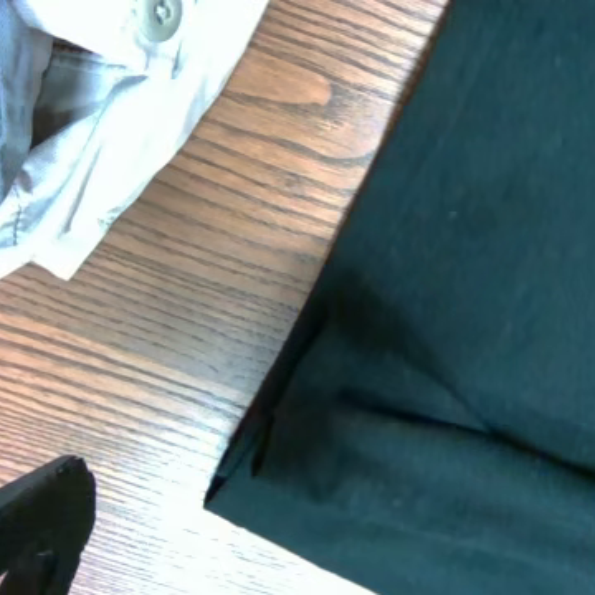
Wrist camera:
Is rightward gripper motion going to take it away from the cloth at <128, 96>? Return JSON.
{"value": true}

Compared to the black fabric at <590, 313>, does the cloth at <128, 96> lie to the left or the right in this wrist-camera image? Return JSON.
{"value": "left"}

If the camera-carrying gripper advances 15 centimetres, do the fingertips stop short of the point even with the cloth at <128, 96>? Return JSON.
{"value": false}

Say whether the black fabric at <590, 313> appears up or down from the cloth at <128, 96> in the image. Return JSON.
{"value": "down"}

